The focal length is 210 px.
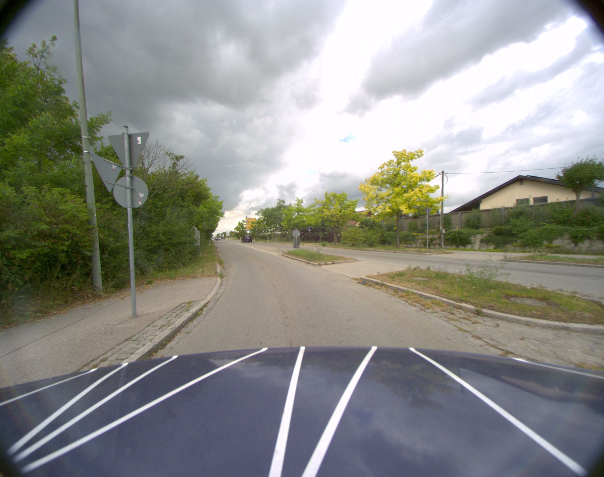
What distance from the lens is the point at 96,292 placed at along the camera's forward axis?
17.3ft

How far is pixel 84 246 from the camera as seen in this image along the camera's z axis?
4985mm

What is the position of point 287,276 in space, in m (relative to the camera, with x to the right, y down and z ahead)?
(-0.61, 1.38, 8.17)

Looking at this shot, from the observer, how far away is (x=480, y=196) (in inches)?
1194

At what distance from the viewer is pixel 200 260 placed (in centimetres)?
1450

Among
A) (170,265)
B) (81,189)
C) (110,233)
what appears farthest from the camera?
(170,265)

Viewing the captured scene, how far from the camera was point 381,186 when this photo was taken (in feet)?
52.8

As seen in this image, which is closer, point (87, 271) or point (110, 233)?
point (87, 271)

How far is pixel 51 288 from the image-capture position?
475 cm

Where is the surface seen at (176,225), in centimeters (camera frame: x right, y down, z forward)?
(-609, -75, 1016)

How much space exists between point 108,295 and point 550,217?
75.2ft

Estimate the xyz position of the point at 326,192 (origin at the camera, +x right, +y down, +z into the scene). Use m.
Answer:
(2.59, -5.38, 23.82)

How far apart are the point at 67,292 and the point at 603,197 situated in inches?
935

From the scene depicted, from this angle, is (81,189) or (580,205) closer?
(81,189)

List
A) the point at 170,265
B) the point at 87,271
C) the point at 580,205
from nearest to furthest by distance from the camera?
the point at 87,271, the point at 170,265, the point at 580,205

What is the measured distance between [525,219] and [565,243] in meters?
2.76

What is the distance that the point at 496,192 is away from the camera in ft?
96.6

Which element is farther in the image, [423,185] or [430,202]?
[423,185]

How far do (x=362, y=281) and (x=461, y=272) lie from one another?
12.8ft

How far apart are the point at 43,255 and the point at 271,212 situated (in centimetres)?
3441

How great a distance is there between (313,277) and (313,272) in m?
0.79

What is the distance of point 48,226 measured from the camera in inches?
174

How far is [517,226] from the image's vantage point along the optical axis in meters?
14.1
